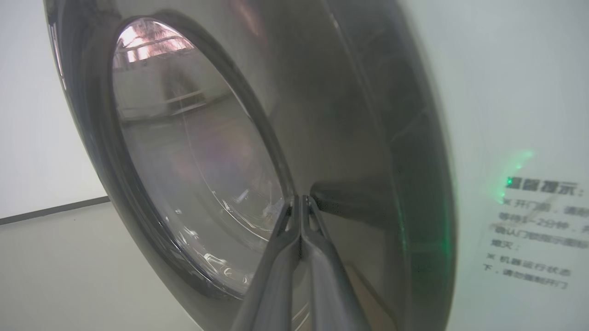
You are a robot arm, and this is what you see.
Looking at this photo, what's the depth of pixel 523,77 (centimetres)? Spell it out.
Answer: Five centimetres.
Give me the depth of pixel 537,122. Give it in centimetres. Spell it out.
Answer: Six centimetres.
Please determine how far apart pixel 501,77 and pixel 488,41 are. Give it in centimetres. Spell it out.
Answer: One centimetre.
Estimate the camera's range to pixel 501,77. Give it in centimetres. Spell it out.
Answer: Six centimetres.
